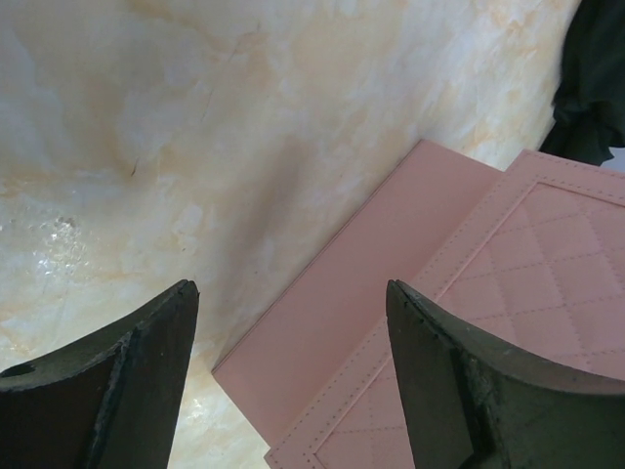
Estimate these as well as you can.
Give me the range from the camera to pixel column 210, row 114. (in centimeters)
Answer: Maybe 18.0 cm.
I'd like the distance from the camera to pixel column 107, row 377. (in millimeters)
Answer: Looks like 76 mm.
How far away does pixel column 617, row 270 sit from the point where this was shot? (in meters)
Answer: Roughly 0.197 m.
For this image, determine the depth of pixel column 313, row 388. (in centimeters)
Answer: About 24.7 cm from the camera.
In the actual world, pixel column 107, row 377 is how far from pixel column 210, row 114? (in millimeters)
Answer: The distance is about 130 mm.
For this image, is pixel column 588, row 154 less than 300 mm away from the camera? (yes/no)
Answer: No
